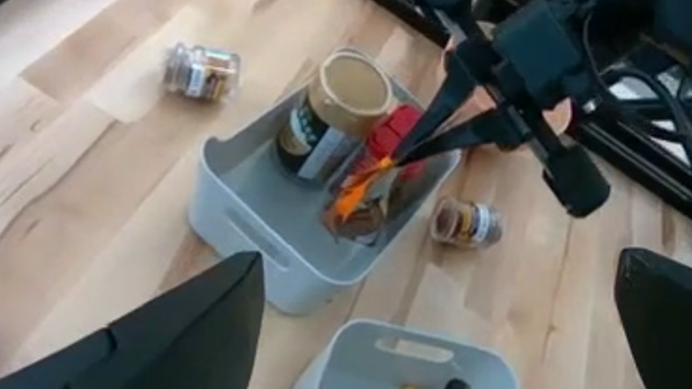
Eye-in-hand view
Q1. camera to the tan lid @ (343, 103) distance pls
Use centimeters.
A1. 42.6 cm

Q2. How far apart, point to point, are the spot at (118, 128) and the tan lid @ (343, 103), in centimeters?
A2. 17.8 cm

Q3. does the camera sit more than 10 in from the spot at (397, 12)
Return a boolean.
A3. true

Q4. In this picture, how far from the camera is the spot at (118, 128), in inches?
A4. 18.6 in

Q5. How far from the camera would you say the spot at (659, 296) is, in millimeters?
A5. 90 mm

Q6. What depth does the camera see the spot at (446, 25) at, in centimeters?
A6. 38.5 cm

